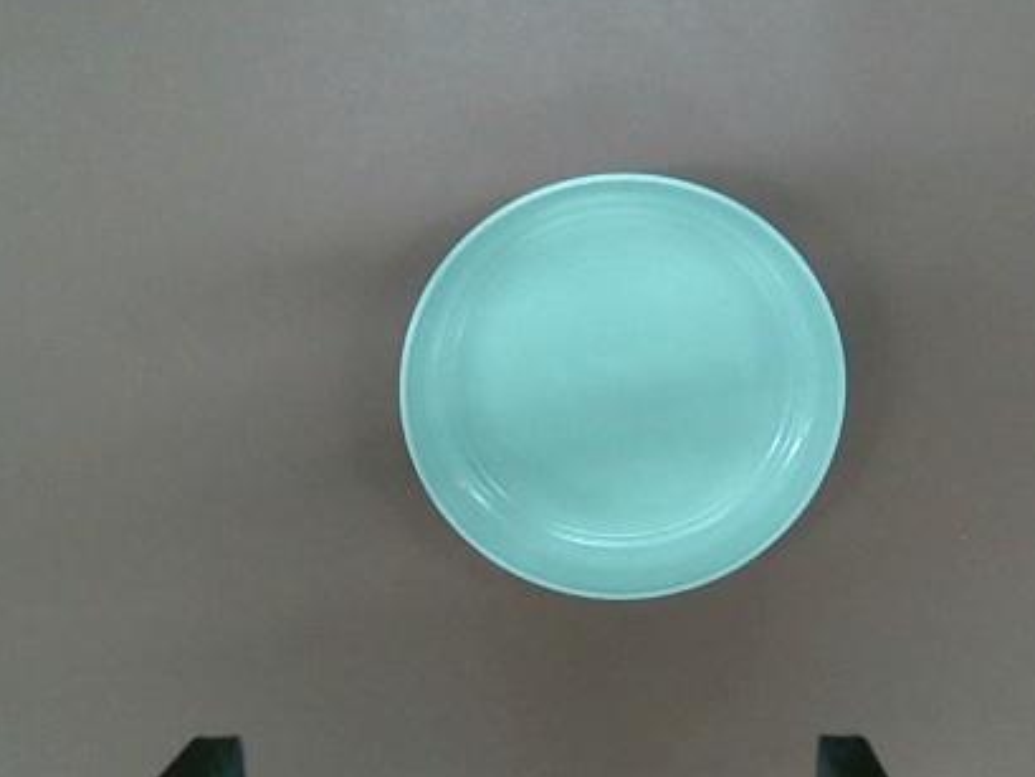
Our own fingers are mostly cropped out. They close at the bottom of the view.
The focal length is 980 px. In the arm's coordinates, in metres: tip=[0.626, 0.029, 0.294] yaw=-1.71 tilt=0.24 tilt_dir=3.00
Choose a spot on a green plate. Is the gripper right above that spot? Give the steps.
Green plate: at (623, 363)
Spot straight below the gripper: (570, 317)
Offset right in the image ≈ 0.023 m
Offset up in the image ≈ -0.023 m
Image right, in the arm's axes = (cos(yaw), sin(yaw)) = (cos(-1.71), sin(-1.71)) = (-0.139, -0.990)
Image up, in the arm's axes = (-sin(yaw), cos(yaw)) = (0.990, -0.139)
Move = offset right × image right + offset up × image up = 0.023 × (-0.139, -0.990) + (-0.023) × (0.990, -0.139) = (-0.026, -0.020) m
Goal = tip + move = (0.626, 0.029) + (-0.026, -0.020) = (0.600, 0.009) m
Length of the move = √((-0.026)² + (-0.020)²) = 0.033 m
Lined up (within 0.02 m)? 0.033 ≥ 0.02, so no
